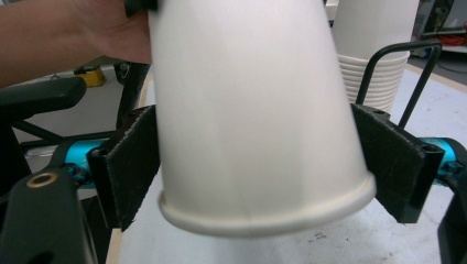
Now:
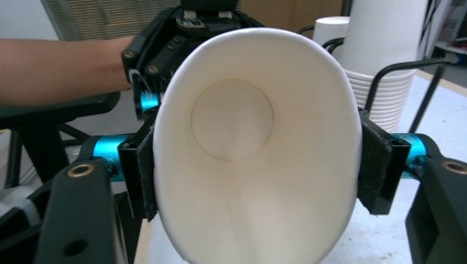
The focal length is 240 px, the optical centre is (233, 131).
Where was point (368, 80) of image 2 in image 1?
[361, 65]
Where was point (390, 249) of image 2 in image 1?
[390, 247]
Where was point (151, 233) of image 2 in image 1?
[123, 244]
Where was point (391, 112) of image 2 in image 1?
[384, 99]
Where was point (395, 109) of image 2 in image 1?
[389, 96]
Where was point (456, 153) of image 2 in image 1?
hidden
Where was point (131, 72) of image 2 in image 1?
moved
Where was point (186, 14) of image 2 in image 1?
out of view
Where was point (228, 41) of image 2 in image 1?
out of view
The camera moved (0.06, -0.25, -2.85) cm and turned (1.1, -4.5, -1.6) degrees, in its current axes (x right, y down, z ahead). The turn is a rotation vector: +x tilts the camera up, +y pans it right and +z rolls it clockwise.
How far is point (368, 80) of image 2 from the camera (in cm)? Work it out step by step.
Same point in image 1: (361, 65)
Lens distortion: small
With the camera's turn undone = (361, 65) rotated by (-1.1, 4.5, 1.6) degrees = (387, 71)
Shift in x = 387 - 368 = 19 px
Pixels from centre = 387 - 233 = 154 px
Depth = (focal length × move right - pixels from centre × move ahead) / shift = (240 × 0.06 - 154 × (-2.85)) / 19 = (14.4 - (-438.9)) / 19 = 453.3 / 19 = 23.9 cm
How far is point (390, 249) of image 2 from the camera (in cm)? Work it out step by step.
Same point in image 1: (390, 247)
Lens distortion: small
With the camera's turn undone = (390, 247) rotated by (-1.1, 4.5, 1.6) degrees = (417, 265)
Shift in x = 417 - 390 = 27 px
Pixels from centre = 417 - 233 = 184 px
Depth = (focal length × move right - pixels from centre × move ahead) / shift = (240 × 0.06 - 184 × (-2.85)) / 27 = (14.4 - (-524.4)) / 27 = 538.8 / 27 = 20.0 cm
